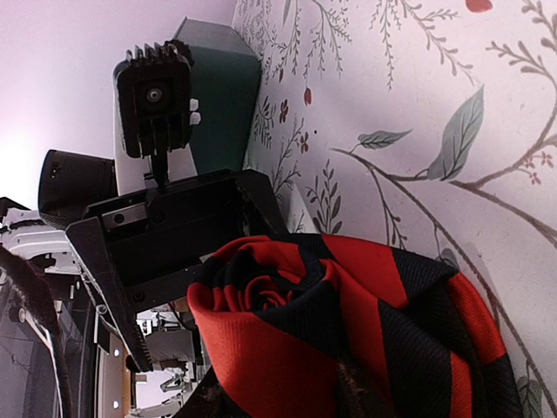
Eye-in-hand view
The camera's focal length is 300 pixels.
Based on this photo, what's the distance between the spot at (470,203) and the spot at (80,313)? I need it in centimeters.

630.0 cm.

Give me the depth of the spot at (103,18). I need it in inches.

17.1 in.

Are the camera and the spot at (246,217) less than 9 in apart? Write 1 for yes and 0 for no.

1

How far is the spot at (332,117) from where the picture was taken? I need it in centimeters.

13.2 cm.

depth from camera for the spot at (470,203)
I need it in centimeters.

6.3 cm.

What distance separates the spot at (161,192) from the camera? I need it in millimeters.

159 mm.

